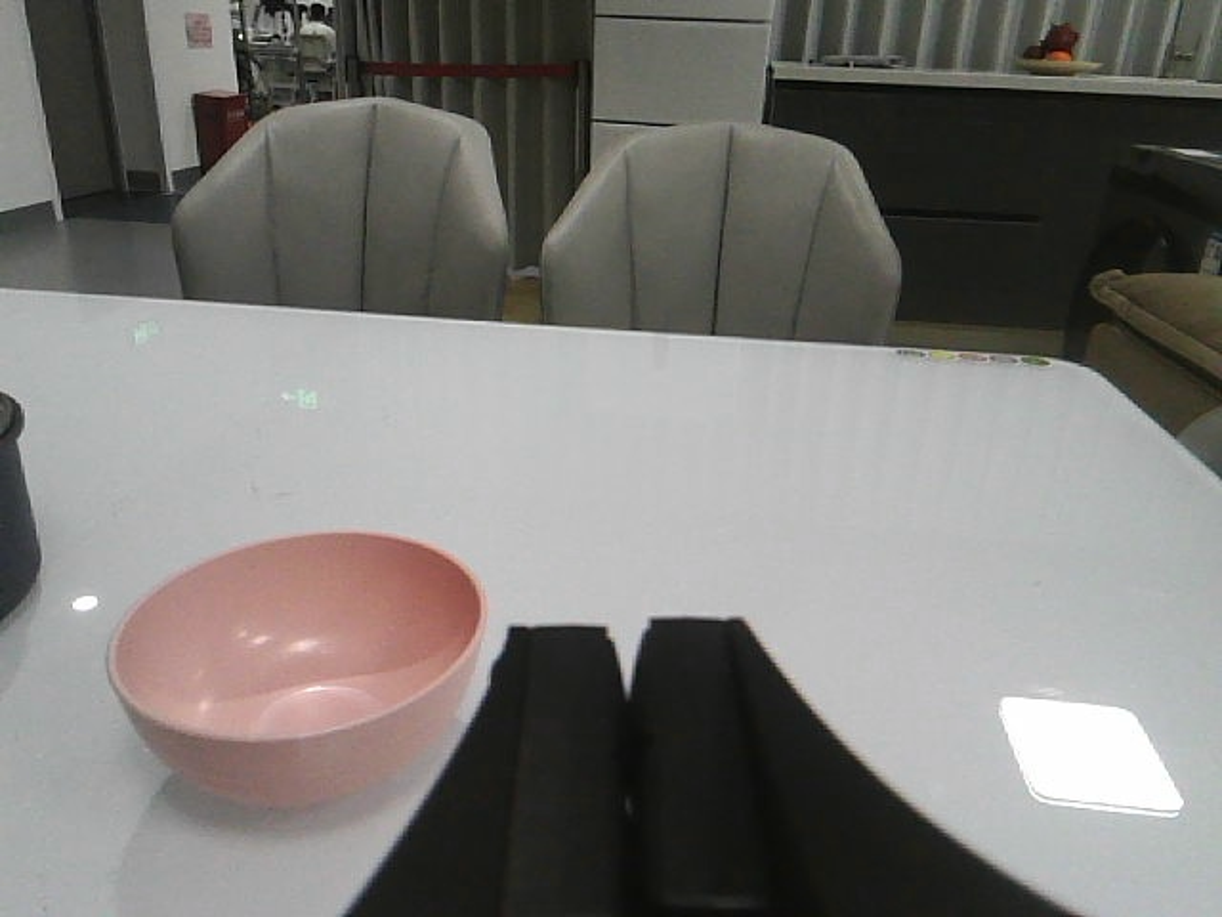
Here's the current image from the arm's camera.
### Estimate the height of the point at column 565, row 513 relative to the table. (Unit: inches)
~0.0 inches.

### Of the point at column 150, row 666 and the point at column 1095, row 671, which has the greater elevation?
The point at column 150, row 666.

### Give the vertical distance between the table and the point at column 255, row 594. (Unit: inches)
~1.7 inches.

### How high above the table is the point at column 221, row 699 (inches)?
~1.0 inches.

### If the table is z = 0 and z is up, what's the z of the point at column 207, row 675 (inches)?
~1.3 inches.

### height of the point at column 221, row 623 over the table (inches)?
~1.6 inches.

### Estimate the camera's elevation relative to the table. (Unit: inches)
~10.4 inches.

